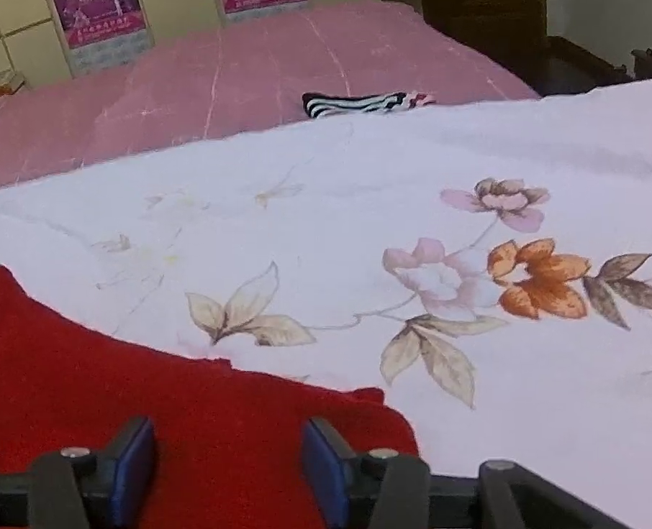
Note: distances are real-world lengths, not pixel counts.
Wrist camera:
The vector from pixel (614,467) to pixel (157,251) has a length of 247mm.
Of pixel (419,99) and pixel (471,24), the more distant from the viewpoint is pixel (471,24).
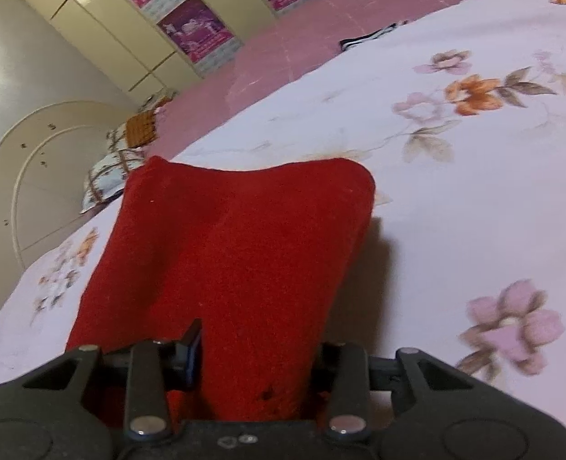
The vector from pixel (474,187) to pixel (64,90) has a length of 2475mm.
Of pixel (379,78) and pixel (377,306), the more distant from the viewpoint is pixel (379,78).
